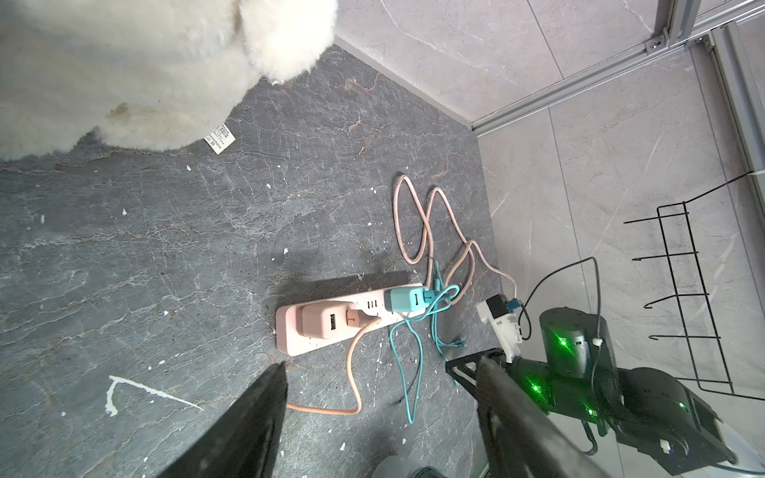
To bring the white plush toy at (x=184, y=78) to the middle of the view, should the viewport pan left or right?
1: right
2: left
2: left
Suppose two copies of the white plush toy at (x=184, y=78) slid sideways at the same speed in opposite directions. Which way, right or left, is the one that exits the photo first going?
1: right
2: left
2: left
